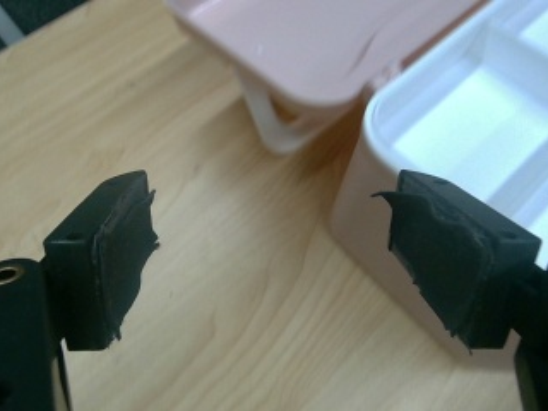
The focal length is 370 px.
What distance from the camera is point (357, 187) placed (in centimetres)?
20.6

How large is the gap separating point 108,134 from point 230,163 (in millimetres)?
112

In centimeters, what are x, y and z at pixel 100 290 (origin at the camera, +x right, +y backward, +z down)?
(-3.5, -7.1, 1.7)

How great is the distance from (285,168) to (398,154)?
0.15 m

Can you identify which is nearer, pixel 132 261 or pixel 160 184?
pixel 132 261

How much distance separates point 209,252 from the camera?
277 mm

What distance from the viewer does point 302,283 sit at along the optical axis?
27.1cm

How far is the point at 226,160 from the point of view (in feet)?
1.02

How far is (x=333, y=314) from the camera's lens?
263 millimetres

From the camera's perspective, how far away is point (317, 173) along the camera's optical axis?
30.9 cm

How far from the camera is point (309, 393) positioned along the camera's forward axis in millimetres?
242

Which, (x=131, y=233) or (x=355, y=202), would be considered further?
(x=355, y=202)

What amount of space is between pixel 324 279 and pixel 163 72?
24.2 cm

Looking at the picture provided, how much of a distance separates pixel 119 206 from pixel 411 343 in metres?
0.24

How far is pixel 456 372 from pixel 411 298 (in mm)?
59

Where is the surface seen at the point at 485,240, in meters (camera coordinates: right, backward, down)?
(0.041, -0.075, 0.007)

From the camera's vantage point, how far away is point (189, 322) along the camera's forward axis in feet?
0.84

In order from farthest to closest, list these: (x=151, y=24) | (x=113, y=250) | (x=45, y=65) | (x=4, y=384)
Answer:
(x=151, y=24)
(x=45, y=65)
(x=113, y=250)
(x=4, y=384)

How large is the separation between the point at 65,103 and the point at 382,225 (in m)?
0.30

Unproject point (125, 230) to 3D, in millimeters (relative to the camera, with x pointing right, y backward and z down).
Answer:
(-34, -84, 6)

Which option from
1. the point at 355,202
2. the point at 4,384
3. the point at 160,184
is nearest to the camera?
the point at 4,384

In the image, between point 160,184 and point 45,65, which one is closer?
point 160,184

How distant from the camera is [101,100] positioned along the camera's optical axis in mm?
333
